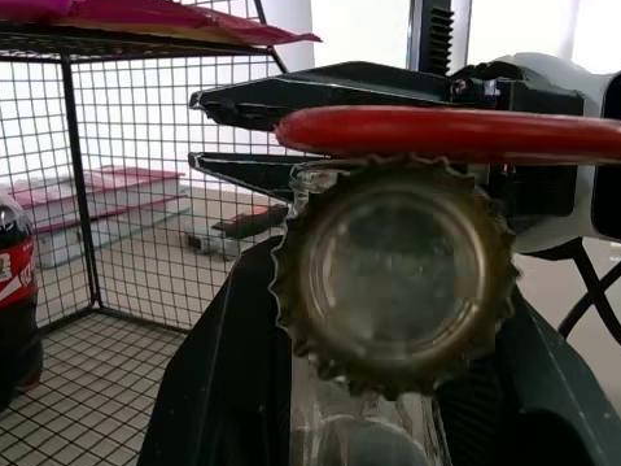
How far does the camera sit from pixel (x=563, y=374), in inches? 2.5
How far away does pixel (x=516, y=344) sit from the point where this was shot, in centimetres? 6.7
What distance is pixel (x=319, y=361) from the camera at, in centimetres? 6.4
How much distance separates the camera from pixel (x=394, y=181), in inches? 2.4
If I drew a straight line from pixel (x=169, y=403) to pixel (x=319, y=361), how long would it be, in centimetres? 1.9
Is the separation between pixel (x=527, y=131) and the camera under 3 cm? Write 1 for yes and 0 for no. 0
